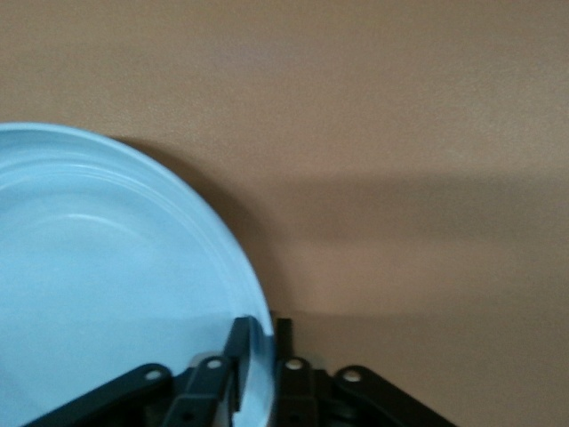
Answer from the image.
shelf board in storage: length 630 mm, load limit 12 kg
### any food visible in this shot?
No, none visible.

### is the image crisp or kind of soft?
It's rather soft and a bit grainy.

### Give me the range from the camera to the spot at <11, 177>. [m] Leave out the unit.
0.144

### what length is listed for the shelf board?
The shelf board is listed as 630 mm long.

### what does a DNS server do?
It translates domain names into IP addresses.

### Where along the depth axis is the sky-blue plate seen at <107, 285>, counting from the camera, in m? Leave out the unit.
0.155

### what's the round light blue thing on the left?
It looks like a plate.

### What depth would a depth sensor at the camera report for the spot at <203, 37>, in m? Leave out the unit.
0.148

